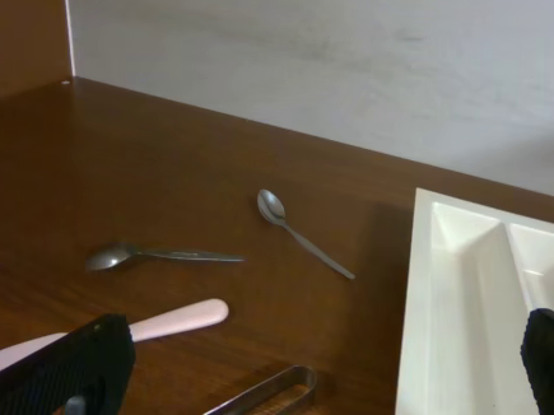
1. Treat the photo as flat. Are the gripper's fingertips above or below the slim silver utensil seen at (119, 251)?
Below.
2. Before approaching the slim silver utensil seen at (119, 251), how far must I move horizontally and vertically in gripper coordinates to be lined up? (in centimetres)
Left: 17.9 cm; down: 13.0 cm.
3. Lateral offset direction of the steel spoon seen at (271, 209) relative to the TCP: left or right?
Left.
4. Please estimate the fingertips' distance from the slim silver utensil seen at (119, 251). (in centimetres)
31.0 cm.
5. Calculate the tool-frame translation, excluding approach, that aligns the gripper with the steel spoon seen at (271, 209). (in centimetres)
Left: 6.2 cm; down: 13.8 cm.
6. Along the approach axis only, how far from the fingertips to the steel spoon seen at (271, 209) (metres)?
0.306 m.
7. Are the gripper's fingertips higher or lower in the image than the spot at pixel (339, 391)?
Higher.
